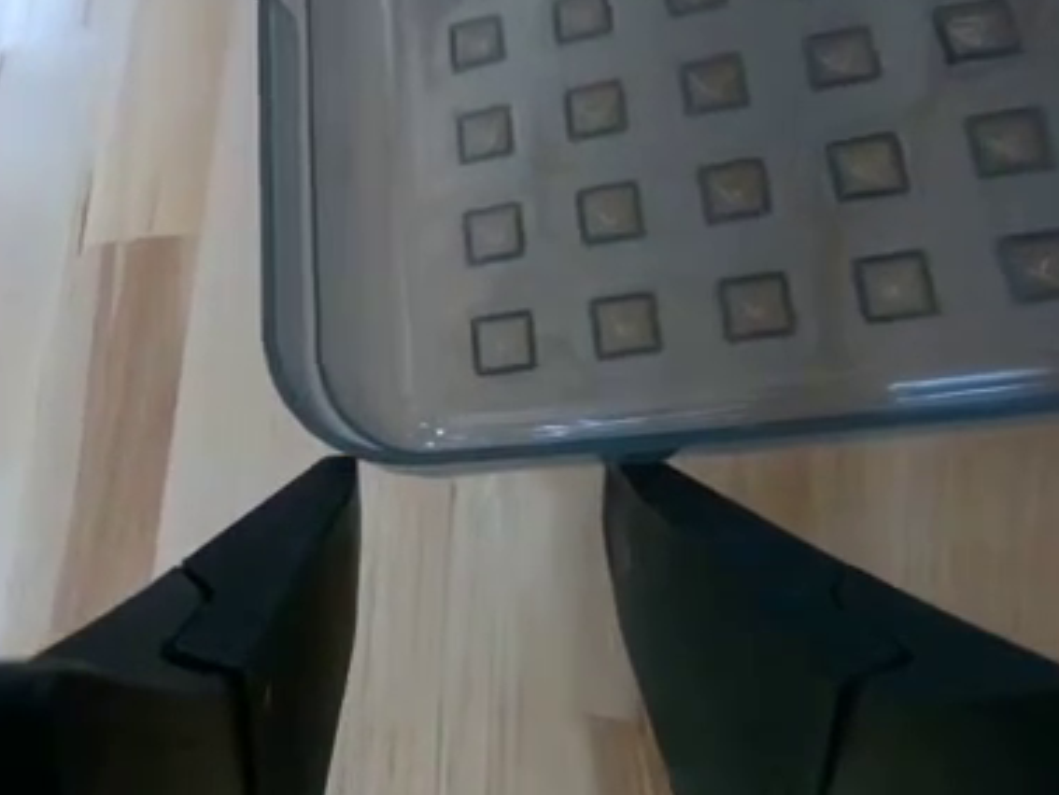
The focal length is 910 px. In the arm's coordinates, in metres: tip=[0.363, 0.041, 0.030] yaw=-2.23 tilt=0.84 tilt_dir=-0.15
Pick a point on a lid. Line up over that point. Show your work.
Lid: at (777, 118)
Where the gripper would land: (591, 536)
Offset right in the picture ~ 0.038 m
Offset up in the picture ~ 0.054 m
Picture right, in the arm's axes = (cos(yaw), sin(yaw)) = (cos(-2.23), sin(-2.23)) = (-0.612, -0.790)
Picture up, in the arm's axes = (-sin(yaw), cos(yaw)) = (0.790, -0.612)
Move = offset right * picture right + offset up * picture up = 0.038 * (-0.612, -0.790) + 0.054 * (0.790, -0.612) = (0.019, -0.063) m
New position = tip + move = (0.363, 0.041) + (0.019, -0.063) = (0.382, -0.022) m
Distance to move = sqrt(0.019**2 + (-0.063)**2) = 0.066 m
Lined up already (within 0.02 m)? 0.066 >= 0.02, so no
